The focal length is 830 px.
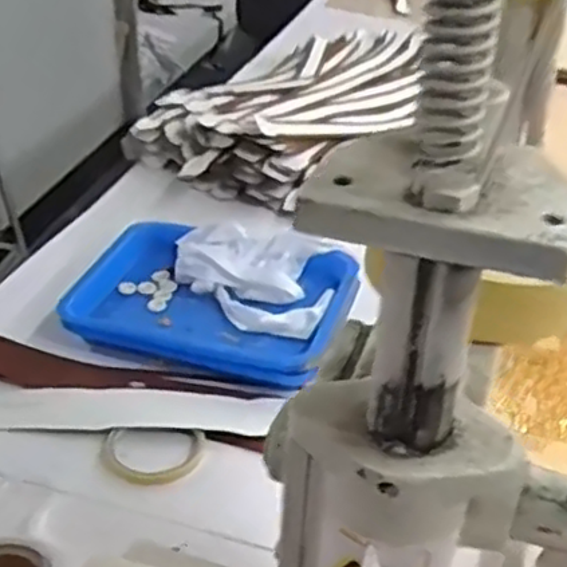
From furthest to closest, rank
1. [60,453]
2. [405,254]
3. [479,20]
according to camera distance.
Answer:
[60,453] → [405,254] → [479,20]

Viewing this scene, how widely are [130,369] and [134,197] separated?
0.386 metres

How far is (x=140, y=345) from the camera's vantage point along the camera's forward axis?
2.710ft

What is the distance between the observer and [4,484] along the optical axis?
2.279ft

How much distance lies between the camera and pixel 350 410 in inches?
12.30

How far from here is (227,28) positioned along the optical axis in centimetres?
284.1

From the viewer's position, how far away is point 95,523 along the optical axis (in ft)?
2.177

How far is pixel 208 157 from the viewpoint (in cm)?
108.3

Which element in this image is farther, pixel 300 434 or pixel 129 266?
pixel 129 266

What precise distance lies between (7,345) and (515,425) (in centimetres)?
49.7

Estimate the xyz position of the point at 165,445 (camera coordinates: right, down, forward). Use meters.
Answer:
(-0.106, 0.146, 0.735)

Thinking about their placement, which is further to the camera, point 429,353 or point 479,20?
point 429,353

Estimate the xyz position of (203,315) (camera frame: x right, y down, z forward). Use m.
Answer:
(-0.083, 0.034, 0.862)

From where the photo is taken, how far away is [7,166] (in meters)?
1.911

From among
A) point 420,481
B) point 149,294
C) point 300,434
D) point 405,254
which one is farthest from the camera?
point 149,294

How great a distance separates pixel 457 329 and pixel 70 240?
78.5 centimetres

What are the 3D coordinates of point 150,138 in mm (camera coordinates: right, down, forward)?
(-174, -189, 1116)

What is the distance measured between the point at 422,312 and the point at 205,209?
34.66 inches

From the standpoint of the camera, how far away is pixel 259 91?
1.213 meters

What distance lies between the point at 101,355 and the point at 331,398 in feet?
1.779

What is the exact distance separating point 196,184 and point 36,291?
26.7 centimetres

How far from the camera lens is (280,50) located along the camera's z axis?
1564 mm
